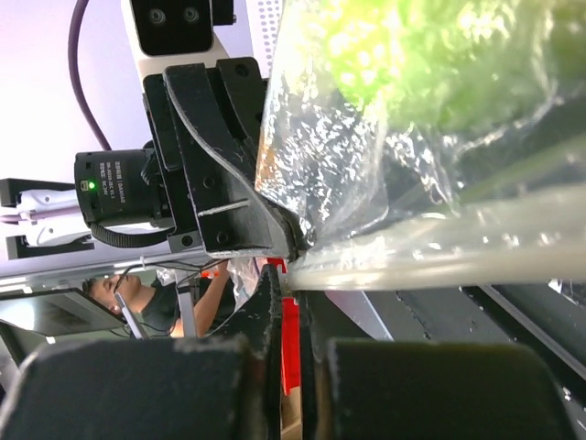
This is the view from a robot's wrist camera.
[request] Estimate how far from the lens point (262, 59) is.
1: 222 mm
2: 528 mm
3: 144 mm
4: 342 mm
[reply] 2
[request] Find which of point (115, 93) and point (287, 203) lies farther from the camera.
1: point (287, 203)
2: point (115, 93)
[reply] 2
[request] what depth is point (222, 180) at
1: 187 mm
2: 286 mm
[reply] 1
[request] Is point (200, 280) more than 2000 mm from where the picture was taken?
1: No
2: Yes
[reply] 1
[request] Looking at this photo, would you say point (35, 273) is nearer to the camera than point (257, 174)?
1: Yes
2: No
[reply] 2
